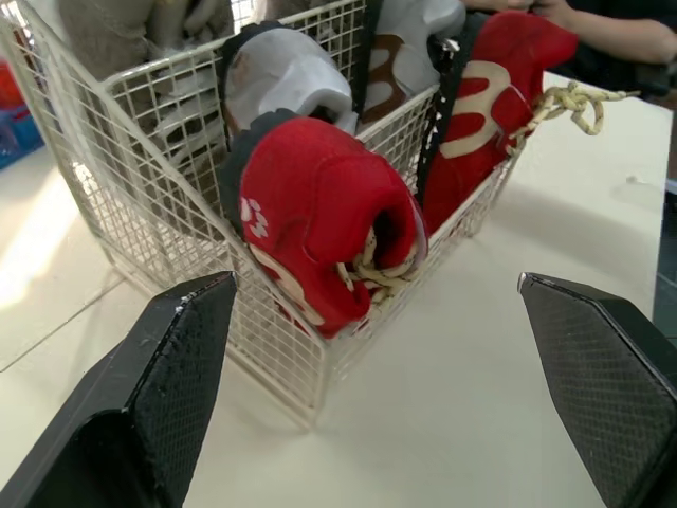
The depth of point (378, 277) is 17 cm.
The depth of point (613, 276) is 39 cm.
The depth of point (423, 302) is 34 cm.
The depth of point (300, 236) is 15 cm.
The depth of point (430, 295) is 35 cm.
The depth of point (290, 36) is 21 cm.
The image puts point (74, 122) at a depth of 21 cm.
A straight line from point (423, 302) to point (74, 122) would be 27 cm long.
